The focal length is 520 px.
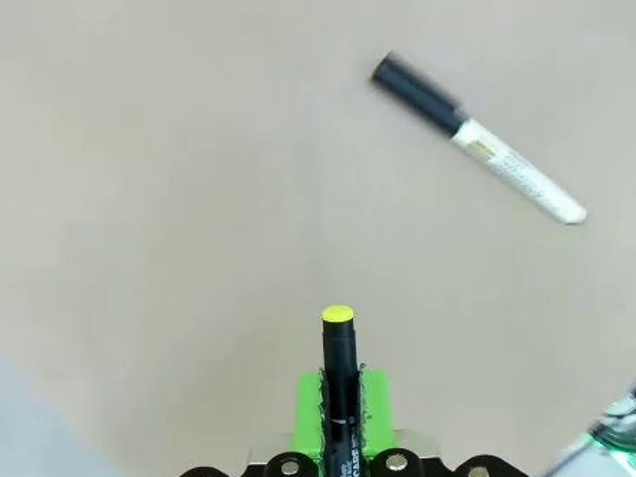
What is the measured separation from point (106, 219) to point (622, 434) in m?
0.51

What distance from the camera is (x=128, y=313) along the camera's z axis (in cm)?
26.5

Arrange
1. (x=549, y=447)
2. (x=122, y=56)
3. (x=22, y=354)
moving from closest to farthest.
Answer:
(x=122, y=56), (x=22, y=354), (x=549, y=447)

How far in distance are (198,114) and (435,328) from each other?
0.17 m

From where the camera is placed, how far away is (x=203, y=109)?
0.25 meters

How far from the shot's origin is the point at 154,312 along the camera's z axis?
0.871 feet

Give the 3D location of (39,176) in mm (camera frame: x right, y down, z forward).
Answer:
(-147, -34, 247)

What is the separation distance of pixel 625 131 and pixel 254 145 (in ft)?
0.70

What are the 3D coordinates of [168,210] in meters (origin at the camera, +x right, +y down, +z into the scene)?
(-0.076, -0.014, 0.256)

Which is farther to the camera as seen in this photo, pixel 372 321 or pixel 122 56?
pixel 372 321

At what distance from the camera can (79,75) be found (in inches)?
9.38

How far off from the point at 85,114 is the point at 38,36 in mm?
53

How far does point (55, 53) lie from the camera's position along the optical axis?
23.5 centimetres

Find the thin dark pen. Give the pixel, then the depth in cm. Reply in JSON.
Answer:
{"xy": [338, 329], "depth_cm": 13.5}

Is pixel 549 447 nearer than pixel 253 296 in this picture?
No

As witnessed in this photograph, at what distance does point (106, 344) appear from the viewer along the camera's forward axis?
10.51 inches

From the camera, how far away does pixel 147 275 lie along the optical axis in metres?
0.26

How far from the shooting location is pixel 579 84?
25.8 cm
